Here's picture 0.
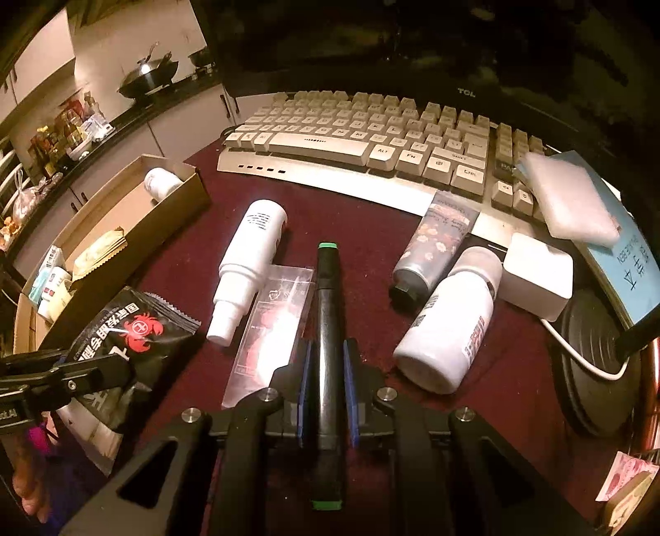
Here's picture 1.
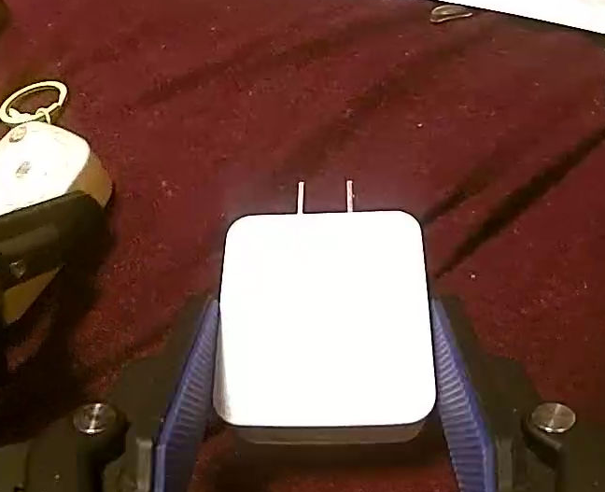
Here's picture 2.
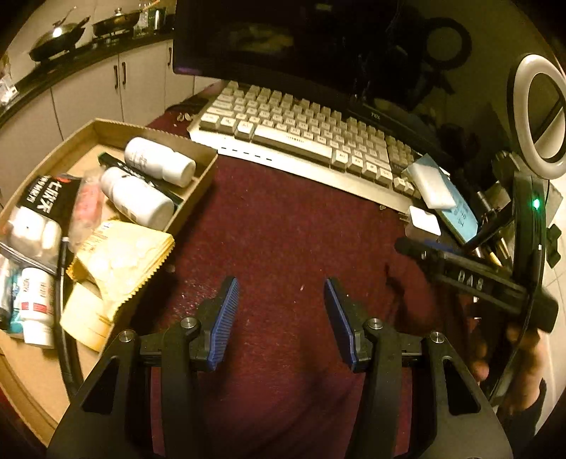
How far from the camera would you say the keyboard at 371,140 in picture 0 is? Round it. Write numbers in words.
twenty centimetres
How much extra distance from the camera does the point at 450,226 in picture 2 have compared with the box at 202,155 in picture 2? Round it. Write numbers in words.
six centimetres
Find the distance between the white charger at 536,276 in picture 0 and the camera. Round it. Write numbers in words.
eleven centimetres
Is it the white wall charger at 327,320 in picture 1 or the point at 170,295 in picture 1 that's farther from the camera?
the point at 170,295 in picture 1
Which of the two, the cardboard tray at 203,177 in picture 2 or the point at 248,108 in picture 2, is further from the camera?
the point at 248,108 in picture 2
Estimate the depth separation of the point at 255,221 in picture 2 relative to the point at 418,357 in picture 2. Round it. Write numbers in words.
fifteen centimetres
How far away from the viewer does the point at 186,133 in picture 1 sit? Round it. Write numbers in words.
nineteen centimetres
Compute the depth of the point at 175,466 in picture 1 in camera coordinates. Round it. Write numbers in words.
eight centimetres
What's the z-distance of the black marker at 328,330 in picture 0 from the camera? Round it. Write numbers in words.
twelve centimetres
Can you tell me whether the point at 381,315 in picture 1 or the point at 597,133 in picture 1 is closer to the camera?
the point at 381,315 in picture 1
